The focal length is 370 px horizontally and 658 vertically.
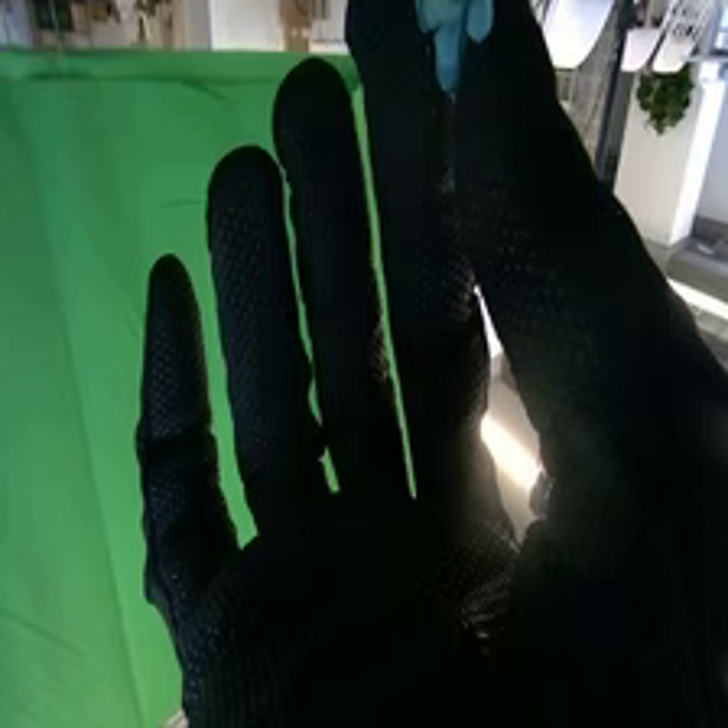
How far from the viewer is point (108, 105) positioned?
2.263ft

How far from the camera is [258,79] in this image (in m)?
0.822

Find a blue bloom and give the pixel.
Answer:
(453, 34)

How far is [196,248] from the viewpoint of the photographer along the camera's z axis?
821 millimetres

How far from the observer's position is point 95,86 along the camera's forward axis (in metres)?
0.674

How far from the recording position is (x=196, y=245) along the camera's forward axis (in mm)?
820

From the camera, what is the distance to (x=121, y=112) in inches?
27.65

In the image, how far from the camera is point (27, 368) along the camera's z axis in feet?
2.279

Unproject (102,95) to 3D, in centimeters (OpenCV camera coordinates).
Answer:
(-49.6, -28.0, 68.2)

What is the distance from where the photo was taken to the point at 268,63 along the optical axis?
2.709ft

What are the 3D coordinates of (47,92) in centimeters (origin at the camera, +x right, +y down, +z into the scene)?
(-56.2, -26.6, 64.1)

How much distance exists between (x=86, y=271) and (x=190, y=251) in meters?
0.191
